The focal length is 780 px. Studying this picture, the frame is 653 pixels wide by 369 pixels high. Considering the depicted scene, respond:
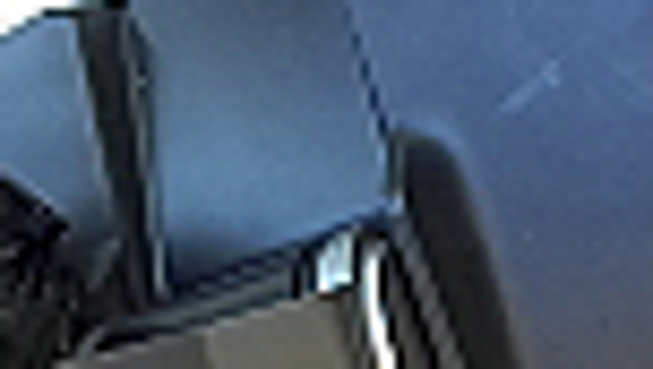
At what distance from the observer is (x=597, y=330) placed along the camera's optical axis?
0.366 m

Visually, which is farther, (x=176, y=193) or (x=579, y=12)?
(x=176, y=193)

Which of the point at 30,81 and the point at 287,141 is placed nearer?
the point at 287,141

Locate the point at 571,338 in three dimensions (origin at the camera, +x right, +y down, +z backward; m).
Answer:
(0.121, 0.077, -0.370)

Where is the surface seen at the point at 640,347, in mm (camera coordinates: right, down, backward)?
(151, 79, -357)

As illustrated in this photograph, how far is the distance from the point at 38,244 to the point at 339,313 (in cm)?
18.7

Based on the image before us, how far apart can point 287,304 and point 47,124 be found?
33.1 cm

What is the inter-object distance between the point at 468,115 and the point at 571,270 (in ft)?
0.331

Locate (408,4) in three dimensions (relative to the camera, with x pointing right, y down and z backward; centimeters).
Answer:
(4.8, -10.4, -44.6)

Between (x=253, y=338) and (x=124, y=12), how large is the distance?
0.377 meters

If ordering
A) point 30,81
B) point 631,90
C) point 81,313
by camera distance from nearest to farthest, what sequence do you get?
point 631,90, point 81,313, point 30,81

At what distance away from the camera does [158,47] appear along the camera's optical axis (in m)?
0.567

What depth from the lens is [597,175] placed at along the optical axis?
381 millimetres

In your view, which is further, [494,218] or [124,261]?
[124,261]

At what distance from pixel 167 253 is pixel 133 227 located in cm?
2.9

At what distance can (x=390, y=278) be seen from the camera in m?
0.344

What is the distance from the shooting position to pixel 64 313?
437 mm

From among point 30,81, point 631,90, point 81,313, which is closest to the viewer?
point 631,90

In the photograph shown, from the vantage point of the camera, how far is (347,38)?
1.555ft

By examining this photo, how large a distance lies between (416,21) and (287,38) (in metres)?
0.095

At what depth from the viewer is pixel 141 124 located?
54.8 centimetres

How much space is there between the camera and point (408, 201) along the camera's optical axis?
1.360 ft

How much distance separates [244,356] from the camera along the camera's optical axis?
28.2 centimetres
